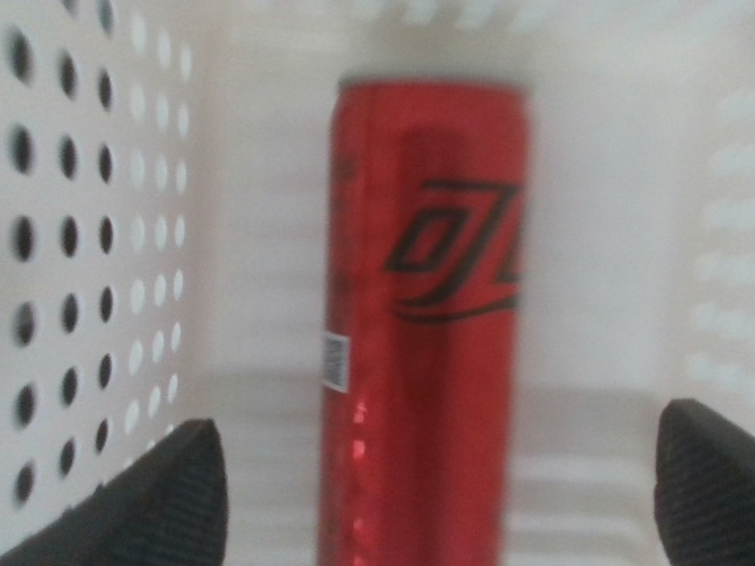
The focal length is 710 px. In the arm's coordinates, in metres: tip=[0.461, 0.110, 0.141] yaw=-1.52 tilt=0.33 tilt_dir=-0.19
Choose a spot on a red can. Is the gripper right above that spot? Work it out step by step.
Red can: pixel (423, 315)
Spot straight below the gripper: (420, 396)
Error right in the image: about 0.001 m
Error up in the image: about 0.021 m
Image right, in the arm's axes = (cos(yaw), sin(yaw)) = (cos(-1.52), sin(-1.52)) = (0.051, -0.999)
Image up, in the arm's axes = (-sin(yaw), cos(yaw)) = (0.999, 0.051)
Move = error right * image right + error up * image up = 0.001 * (0.051, -0.999) + 0.021 * (0.999, 0.051) = (0.021, 0.000) m
Goal = tip + move = (0.461, 0.110) + (0.021, 0.000) = (0.482, 0.110) m
Length of the move = sqrt(0.021^2 + 0.000^2) = 0.021 m
Lined up (within 0.02 m)? 0.021 >= 0.02, so no
